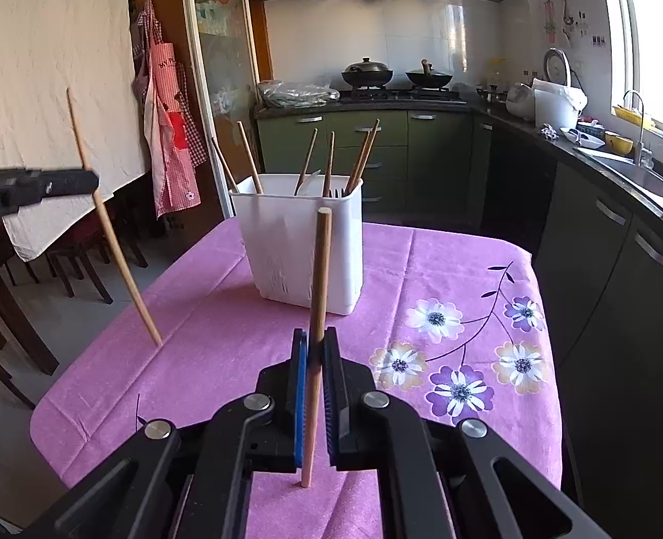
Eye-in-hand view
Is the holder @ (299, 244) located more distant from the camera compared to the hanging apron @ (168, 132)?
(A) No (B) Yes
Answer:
A
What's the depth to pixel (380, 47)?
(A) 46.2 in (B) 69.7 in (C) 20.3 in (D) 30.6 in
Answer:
B
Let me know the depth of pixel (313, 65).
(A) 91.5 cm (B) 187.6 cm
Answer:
B
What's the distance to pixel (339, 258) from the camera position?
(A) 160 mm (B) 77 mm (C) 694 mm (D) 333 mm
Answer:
D
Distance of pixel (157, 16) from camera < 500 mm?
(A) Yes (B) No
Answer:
B
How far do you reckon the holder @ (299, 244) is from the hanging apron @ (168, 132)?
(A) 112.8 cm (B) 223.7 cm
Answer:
A
